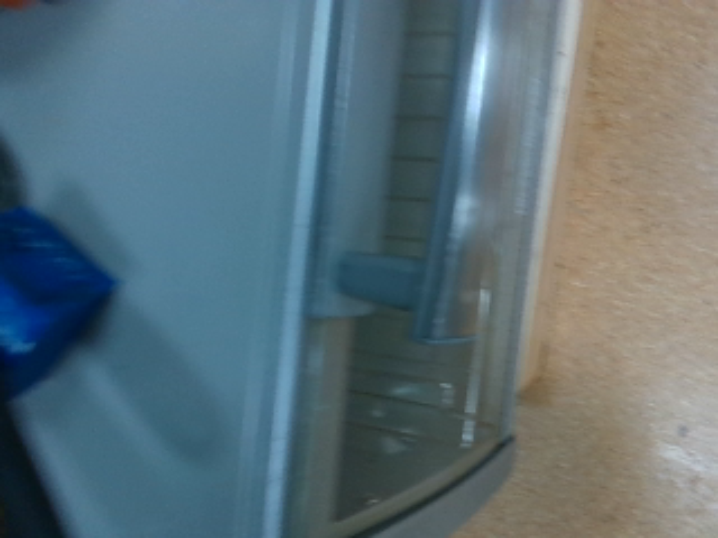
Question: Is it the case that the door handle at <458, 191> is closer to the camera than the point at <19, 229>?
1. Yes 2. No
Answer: 1. Yes

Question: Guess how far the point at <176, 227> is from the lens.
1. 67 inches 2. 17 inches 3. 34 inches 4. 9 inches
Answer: 4. 9 inches

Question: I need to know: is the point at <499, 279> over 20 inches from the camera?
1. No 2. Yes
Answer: 1. No

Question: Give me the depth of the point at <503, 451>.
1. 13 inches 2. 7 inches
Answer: 1. 13 inches

